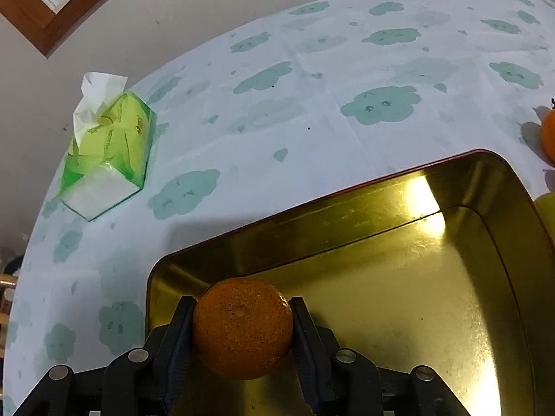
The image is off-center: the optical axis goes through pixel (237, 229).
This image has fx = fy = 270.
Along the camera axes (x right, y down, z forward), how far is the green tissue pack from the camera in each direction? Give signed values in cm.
(-12.6, -7.1, 22.8)
